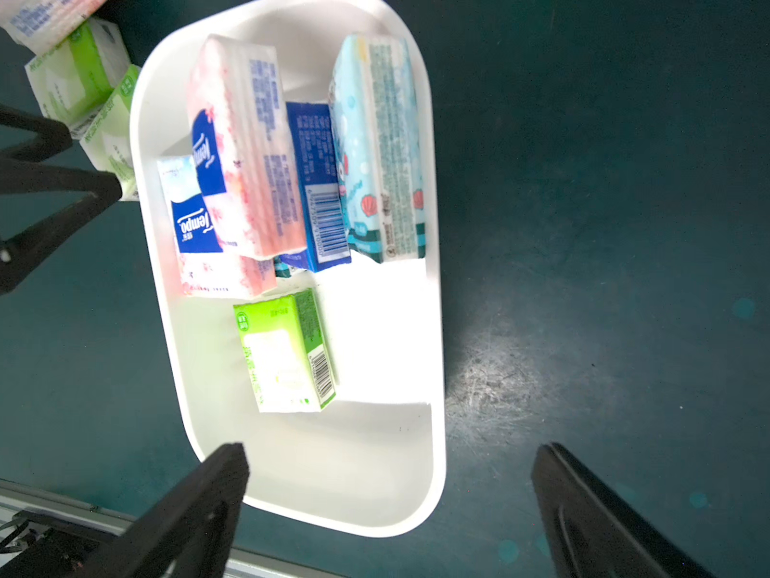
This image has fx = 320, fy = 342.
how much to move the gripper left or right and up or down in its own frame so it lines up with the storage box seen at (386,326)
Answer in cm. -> 0.2 cm to the left / 3.6 cm down
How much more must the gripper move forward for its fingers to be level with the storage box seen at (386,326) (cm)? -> Approximately 12.5 cm
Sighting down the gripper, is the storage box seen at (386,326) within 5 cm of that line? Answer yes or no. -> Yes
